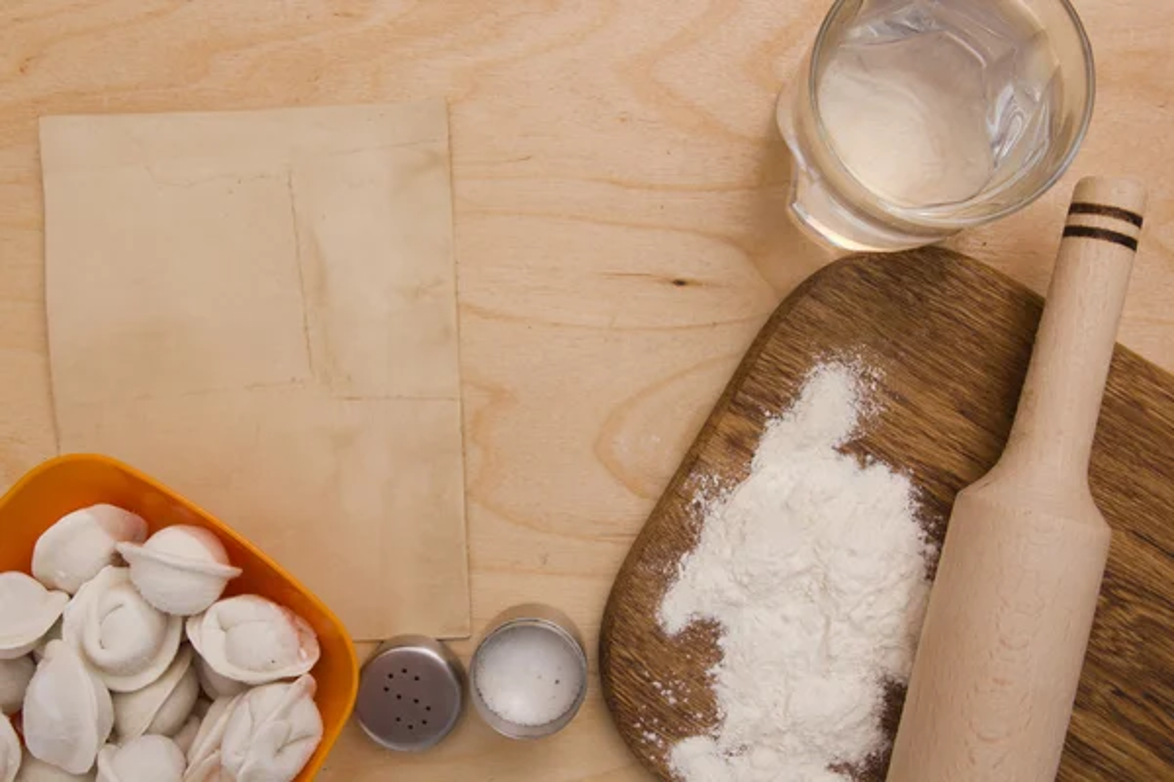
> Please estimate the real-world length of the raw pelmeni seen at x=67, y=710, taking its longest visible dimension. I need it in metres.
I'd guess 0.040 m.
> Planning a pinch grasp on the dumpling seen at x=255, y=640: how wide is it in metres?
Close to 0.027 m.
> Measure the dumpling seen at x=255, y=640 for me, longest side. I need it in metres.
0.041 m, roughly.
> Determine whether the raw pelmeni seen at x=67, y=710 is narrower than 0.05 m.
Yep
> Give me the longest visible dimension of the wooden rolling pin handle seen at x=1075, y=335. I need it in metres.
Maybe 0.095 m.
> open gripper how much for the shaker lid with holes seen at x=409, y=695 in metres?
0.039 m
